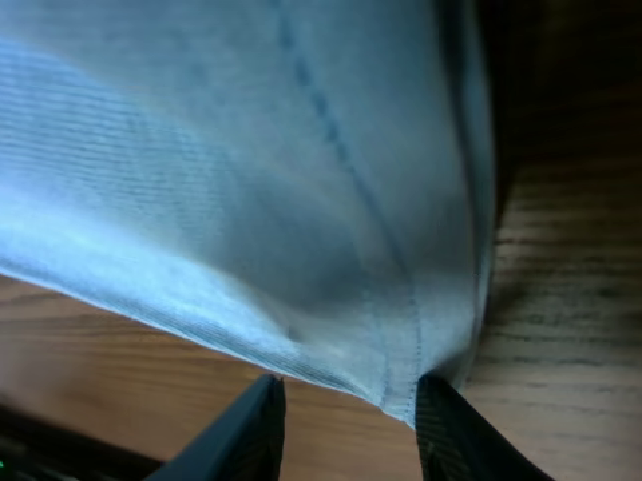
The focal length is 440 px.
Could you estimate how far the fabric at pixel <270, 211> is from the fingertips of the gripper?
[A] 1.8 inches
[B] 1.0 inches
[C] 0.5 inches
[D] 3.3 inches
A

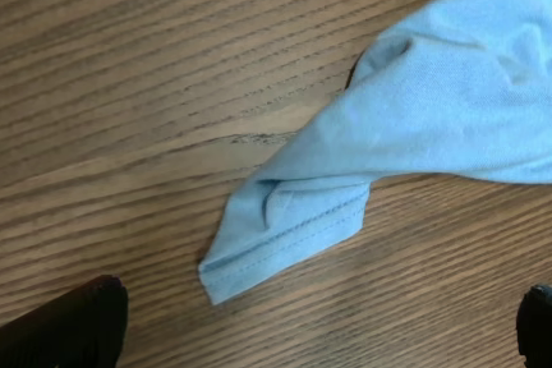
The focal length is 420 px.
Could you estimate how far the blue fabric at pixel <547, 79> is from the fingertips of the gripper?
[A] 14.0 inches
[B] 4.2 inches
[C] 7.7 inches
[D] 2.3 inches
C

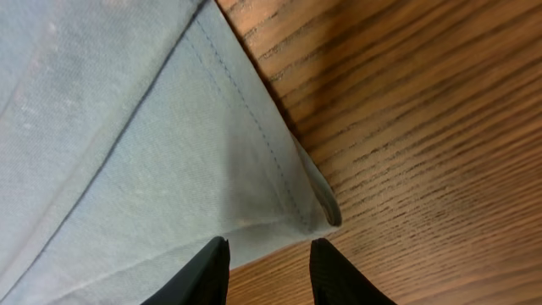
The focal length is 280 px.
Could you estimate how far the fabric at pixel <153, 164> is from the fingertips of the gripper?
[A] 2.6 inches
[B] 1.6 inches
A

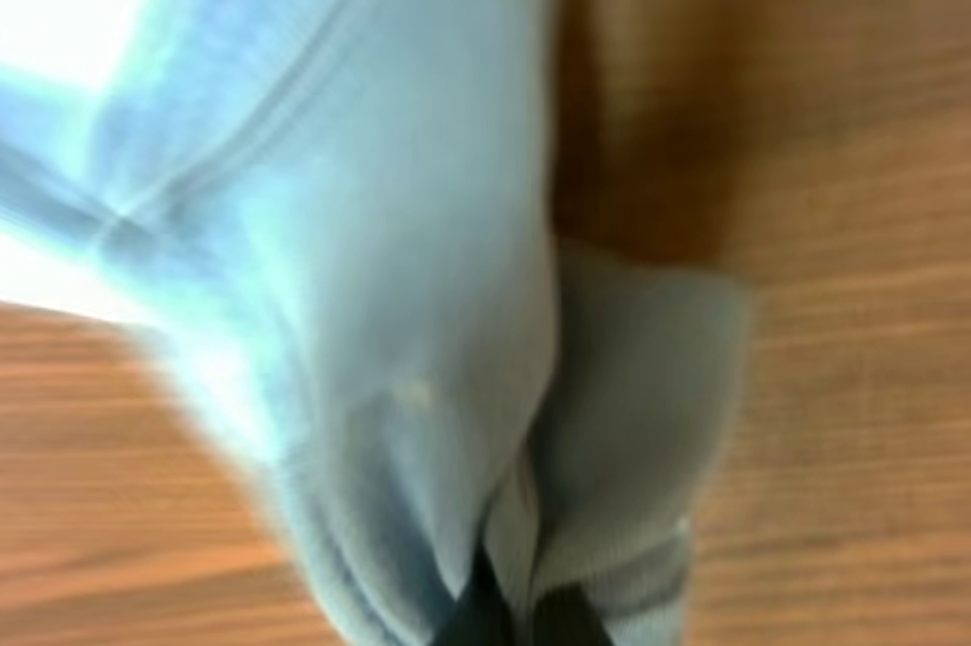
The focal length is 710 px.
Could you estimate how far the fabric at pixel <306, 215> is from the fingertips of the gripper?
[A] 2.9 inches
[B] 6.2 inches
A

